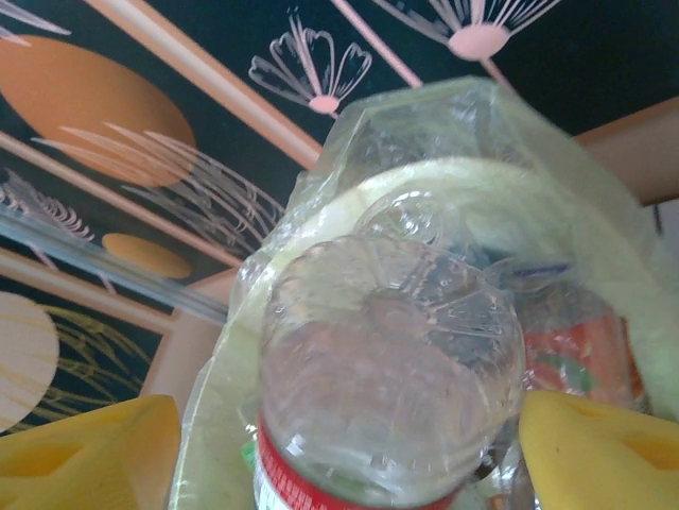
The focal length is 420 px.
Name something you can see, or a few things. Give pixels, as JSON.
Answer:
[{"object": "close bottle", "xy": [387, 360]}]

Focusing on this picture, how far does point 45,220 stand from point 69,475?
2.893 feet

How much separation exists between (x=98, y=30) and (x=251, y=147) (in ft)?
0.58

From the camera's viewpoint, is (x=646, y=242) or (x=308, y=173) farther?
(x=308, y=173)

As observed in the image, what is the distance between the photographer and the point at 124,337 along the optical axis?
874 millimetres

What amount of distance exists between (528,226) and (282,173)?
0.36 m

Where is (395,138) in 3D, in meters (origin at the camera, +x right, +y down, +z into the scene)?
(0.029, -0.063, 0.219)

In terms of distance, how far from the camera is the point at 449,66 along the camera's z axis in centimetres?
34.4

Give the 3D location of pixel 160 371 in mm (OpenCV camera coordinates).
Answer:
(-389, 243, 908)

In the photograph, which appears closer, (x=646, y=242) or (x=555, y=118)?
(x=646, y=242)

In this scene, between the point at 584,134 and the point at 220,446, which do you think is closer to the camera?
the point at 220,446

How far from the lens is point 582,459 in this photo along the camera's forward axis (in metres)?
0.07

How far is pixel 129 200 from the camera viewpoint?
647 millimetres

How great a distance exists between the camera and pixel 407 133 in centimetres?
21.2

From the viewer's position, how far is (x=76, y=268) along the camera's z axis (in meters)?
0.84

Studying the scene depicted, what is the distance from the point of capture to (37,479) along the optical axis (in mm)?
61

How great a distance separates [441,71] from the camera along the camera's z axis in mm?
350
